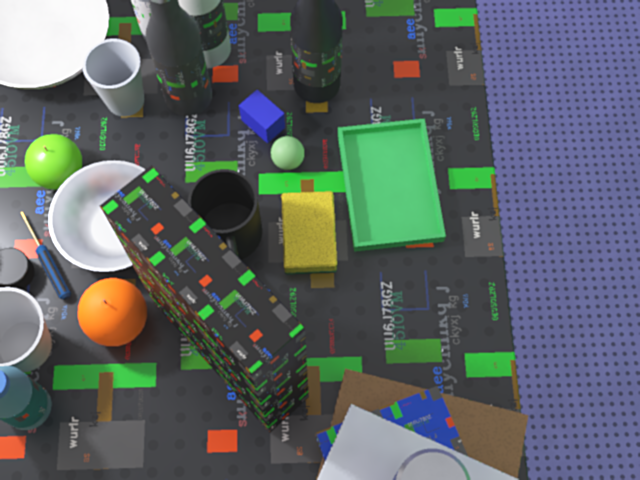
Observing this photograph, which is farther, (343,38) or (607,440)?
(607,440)

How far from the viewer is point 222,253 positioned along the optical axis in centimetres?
77.7

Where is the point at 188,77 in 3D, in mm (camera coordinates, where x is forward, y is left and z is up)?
(1069, 153, 189)

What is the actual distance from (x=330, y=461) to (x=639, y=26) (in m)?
1.612

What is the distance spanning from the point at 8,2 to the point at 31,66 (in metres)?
0.092

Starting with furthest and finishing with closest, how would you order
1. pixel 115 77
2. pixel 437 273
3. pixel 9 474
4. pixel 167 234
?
1. pixel 115 77
2. pixel 437 273
3. pixel 9 474
4. pixel 167 234

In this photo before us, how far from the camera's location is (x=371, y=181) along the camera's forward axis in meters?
1.114

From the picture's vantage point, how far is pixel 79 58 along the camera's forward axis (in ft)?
3.845

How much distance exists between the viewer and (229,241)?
39.43 inches

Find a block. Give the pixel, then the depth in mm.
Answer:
(262, 116), 1108 mm

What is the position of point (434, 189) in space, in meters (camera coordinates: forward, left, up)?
(1.095, -0.136, 0.060)

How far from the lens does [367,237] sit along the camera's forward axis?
108.7 centimetres

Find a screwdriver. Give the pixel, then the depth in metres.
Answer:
[50, 267], 1.062 metres

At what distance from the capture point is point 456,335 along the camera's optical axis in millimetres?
1047

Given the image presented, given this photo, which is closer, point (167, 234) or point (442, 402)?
point (167, 234)

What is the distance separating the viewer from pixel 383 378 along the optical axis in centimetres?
99.3

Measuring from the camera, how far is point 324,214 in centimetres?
107.3

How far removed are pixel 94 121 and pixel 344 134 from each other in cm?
31.2

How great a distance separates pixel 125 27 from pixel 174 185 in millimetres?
238
